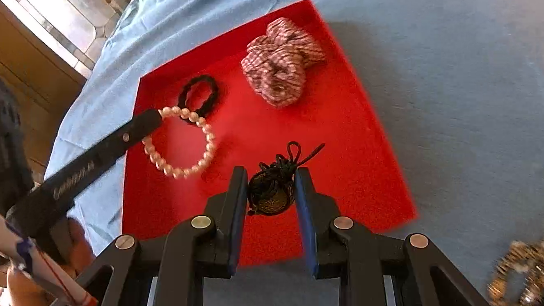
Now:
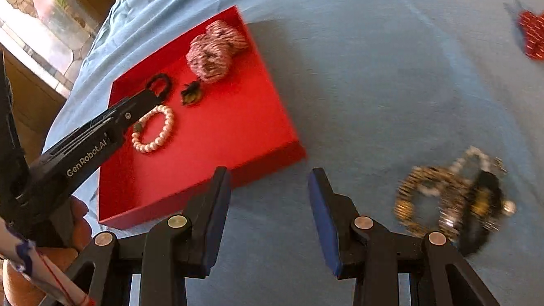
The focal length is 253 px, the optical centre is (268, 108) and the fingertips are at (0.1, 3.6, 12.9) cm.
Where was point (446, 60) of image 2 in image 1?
out of view
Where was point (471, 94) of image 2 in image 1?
out of view
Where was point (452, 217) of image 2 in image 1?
[532, 294]
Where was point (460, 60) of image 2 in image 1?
out of view
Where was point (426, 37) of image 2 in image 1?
[527, 79]
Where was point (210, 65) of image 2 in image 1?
[278, 84]
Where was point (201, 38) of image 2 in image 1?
[262, 41]
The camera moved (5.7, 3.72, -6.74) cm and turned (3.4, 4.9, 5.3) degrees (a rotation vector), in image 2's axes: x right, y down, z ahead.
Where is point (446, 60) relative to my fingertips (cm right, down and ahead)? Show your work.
In image 1: out of view, so can't triangulate
Depth by eye: about 20.3 cm
Right of the camera: about 17.8 cm
Down from the camera: about -4.9 cm
Offset = (right, down, depth) - fingertips = (17.8, -4.9, 20.3) - (0.1, 3.6, 12.9) = (17.7, -8.5, 7.4) cm
Between the fingers? no
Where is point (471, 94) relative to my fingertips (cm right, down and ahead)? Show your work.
In image 1: out of view, so can't triangulate
Depth by eye: about 17.5 cm
Right of the camera: about 18.5 cm
Down from the camera: about -1.3 cm
Offset = (right, down, depth) - fingertips = (18.5, -1.3, 17.5) - (0.1, 3.6, 12.9) = (18.4, -4.9, 4.6) cm
Between the fingers? no
